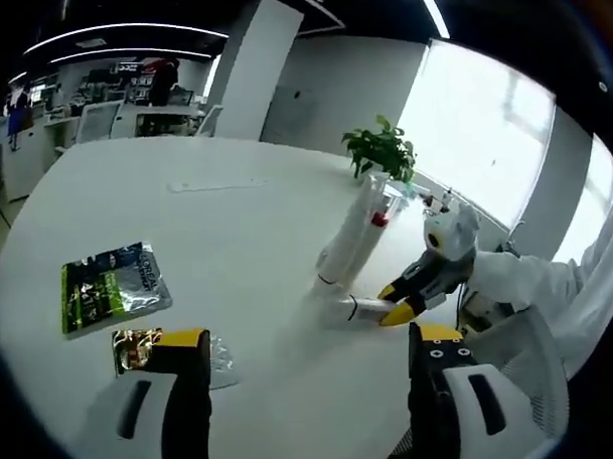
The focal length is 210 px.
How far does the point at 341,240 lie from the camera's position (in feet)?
0.826

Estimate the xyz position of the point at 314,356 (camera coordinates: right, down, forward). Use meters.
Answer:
(0.009, 0.145, 0.212)

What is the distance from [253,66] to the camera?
2.191 metres

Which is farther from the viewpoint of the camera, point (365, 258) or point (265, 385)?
point (365, 258)

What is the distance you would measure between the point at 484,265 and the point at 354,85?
3074mm

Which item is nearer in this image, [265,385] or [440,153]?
[265,385]

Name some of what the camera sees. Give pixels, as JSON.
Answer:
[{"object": "green foil pouch", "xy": [112, 287]}, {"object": "small gold sachet", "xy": [137, 347]}]

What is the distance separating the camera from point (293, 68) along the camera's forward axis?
3.065 m

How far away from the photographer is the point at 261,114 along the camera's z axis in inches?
108.69

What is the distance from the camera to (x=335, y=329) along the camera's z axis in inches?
10.06

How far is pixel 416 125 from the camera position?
6.913 feet

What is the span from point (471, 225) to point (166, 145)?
36.53 inches

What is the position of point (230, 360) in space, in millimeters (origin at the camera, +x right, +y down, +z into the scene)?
(-77, 132, 175)

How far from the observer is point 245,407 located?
0.455 feet

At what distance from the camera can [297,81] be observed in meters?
3.052

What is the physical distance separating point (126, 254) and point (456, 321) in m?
0.594

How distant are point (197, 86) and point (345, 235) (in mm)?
5946

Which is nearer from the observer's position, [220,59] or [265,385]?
[265,385]
